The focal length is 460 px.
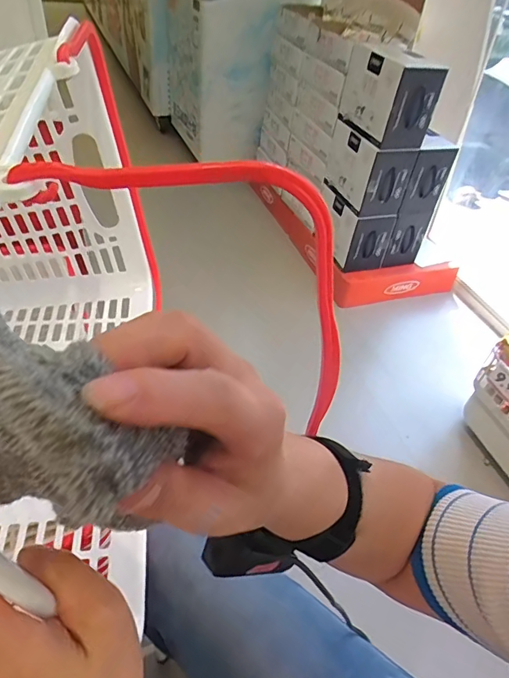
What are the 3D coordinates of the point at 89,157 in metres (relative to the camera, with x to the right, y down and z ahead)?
(-0.171, -0.189, 0.474)

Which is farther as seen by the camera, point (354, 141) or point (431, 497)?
point (354, 141)

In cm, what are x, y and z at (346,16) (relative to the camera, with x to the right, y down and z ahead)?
(32.7, -114.7, 162.2)

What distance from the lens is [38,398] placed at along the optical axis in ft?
0.373

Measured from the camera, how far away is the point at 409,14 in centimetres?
140.1

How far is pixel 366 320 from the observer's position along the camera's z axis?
1.624 meters

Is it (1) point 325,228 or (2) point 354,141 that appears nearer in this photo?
(1) point 325,228

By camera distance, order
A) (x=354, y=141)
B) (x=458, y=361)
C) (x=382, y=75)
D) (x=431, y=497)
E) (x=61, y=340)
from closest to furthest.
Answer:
(x=431, y=497)
(x=61, y=340)
(x=382, y=75)
(x=354, y=141)
(x=458, y=361)

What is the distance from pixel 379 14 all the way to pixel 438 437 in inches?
54.86

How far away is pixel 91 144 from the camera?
0.466 metres

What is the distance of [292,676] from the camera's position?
0.452 metres

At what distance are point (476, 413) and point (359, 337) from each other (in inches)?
17.66

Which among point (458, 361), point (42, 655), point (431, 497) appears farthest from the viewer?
point (458, 361)

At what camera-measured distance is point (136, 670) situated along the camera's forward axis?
0.688ft

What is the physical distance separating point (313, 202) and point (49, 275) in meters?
0.443

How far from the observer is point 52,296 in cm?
56.4

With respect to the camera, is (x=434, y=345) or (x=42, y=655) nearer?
(x=42, y=655)

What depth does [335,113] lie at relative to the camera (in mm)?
1487

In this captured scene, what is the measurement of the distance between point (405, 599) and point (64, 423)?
32.1 centimetres

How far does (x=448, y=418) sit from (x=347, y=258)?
0.640m

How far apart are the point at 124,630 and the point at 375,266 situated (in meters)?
1.611

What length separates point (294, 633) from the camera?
47.1 cm

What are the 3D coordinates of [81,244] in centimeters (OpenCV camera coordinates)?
(-20.5, -11.3, 54.3)
